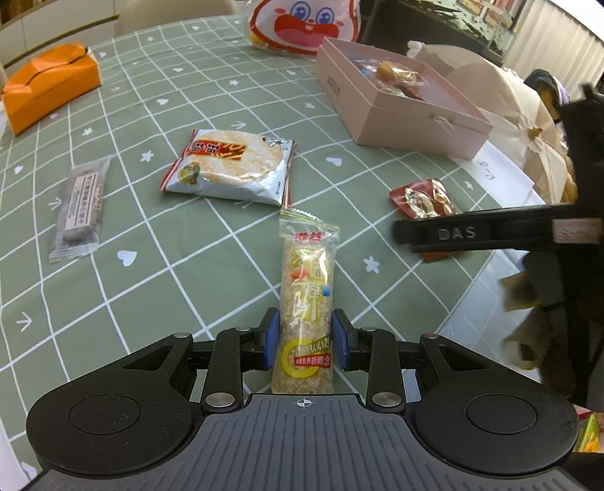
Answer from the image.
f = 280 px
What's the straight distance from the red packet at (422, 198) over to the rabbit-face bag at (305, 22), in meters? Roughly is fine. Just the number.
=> 0.38
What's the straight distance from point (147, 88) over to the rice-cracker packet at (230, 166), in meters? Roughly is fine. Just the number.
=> 0.23
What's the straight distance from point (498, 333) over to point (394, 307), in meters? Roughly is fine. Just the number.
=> 0.11
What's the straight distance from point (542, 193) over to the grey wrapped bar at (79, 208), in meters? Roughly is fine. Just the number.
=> 0.80
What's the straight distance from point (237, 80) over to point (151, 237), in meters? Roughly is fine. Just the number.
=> 0.27
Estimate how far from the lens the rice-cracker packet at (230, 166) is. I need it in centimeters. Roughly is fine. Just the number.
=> 21
